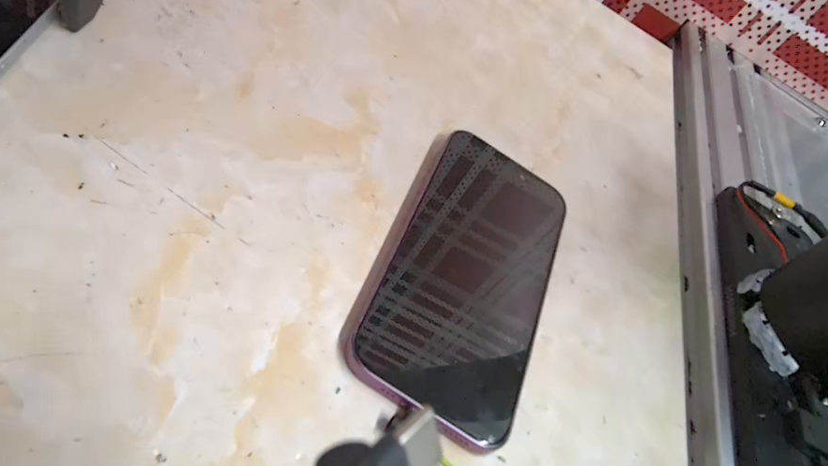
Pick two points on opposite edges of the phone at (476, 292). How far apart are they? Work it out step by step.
Real size ≈ 7.2 cm
Endpoints: (391, 250), (538, 323)
Size in the image = √((538 - 391)² + (323 - 250)²) = 164 px
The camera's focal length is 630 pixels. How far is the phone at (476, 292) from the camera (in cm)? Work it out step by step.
Distance = focal length · real size / size in the image = 630 · 7.2 / 164 = 27.7 cm
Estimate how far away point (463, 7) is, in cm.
41.7
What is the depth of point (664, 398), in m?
0.29
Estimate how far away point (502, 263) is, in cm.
29.1
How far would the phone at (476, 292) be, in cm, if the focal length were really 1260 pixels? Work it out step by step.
Distance = focal length · real size / size in the image = 1260 · 7.2 / 164 = 55.3 cm
